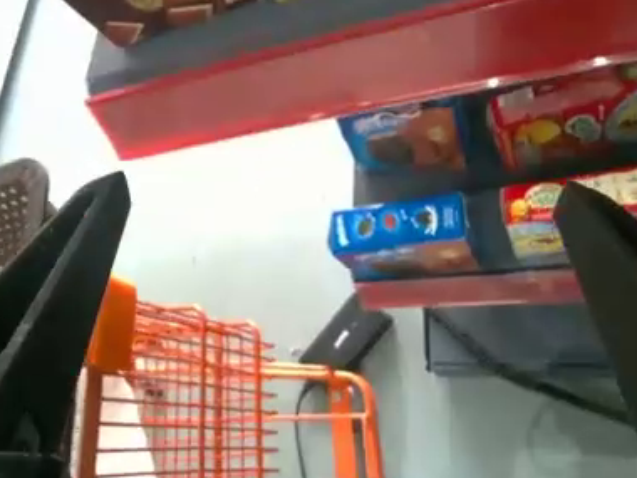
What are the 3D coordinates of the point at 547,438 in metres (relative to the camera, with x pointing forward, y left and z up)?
(0.942, -0.388, -0.337)

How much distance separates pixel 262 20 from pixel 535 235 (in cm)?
36.0

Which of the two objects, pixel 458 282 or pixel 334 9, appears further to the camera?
pixel 458 282

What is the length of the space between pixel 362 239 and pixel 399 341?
1.926ft

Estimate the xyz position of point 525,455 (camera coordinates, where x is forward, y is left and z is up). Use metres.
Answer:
(0.945, -0.352, -0.367)

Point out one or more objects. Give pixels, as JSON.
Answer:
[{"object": "orange wire cart", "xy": [201, 423]}]

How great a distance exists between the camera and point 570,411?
3.084ft

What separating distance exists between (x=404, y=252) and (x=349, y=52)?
0.328 m

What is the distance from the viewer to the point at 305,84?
25.9 centimetres

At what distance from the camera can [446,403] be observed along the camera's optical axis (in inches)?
40.10

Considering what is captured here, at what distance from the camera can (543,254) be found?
54.0 cm

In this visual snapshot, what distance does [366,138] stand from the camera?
0.626 metres

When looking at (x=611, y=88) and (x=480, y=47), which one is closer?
(x=480, y=47)

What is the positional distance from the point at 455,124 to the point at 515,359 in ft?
1.780

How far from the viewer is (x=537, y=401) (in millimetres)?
961

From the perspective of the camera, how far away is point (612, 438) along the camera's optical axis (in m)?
0.911

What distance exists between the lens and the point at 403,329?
43.27 inches

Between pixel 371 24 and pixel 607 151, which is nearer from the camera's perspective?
pixel 371 24
